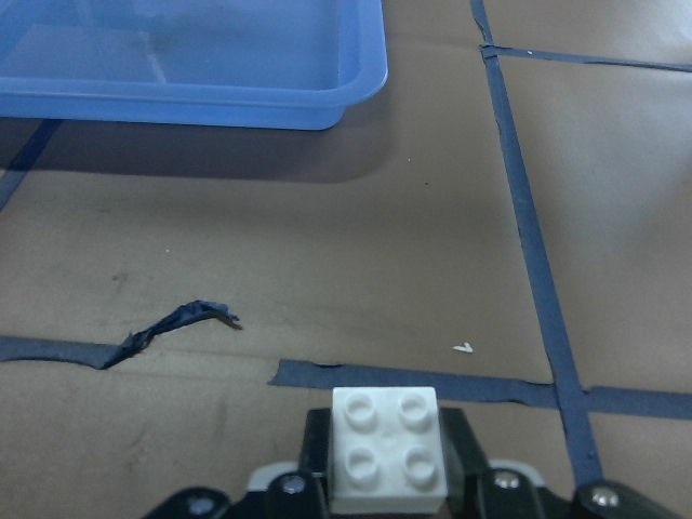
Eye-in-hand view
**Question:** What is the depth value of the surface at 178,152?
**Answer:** 24.9 centimeters.

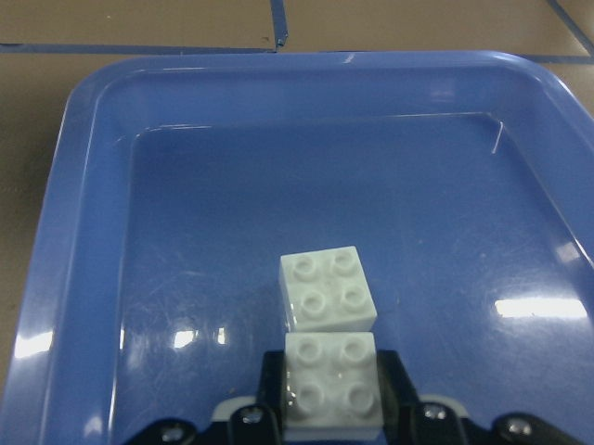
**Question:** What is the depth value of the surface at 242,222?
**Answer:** 20.6 centimeters.

